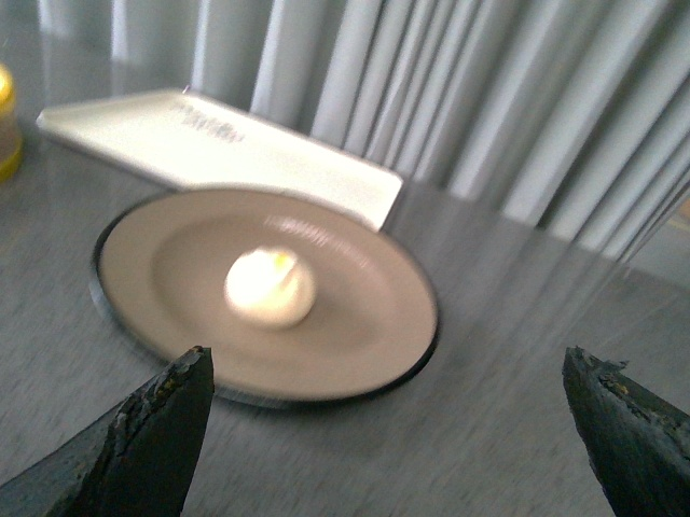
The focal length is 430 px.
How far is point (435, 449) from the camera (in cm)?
25.8
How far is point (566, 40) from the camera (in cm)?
56.5
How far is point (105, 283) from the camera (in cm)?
22.4
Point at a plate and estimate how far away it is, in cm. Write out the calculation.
Position in the image: (166, 255)
Edges: (101, 284), (435, 306)
Span in the image = √((435 − 101)² + (306 − 284)²) = 335 px
Actual span ≈ 20.5 cm
Distance from the camera = focal length × actual span ÷ span in the image = 430 × 20.5 ÷ 335 = 26.3 cm
